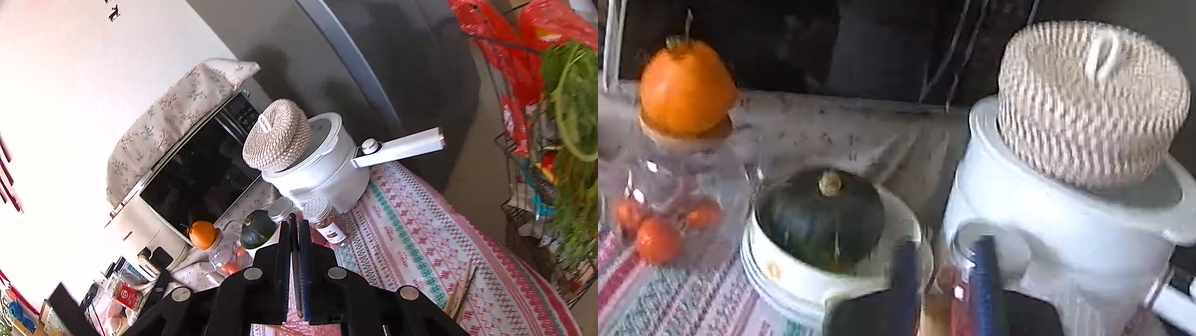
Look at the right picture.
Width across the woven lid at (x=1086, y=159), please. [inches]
6.0 inches

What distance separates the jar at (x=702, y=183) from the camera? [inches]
18.4 inches

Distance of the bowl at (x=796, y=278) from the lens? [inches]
16.4 inches

